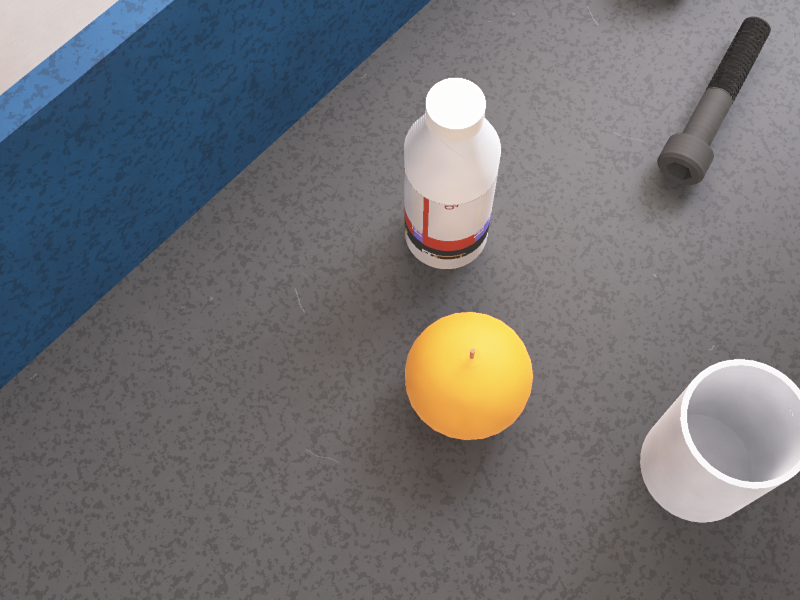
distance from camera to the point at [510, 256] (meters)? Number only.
0.636
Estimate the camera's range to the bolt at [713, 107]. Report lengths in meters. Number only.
0.646
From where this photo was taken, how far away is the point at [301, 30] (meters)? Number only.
0.603
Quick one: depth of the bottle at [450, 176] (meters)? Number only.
0.532
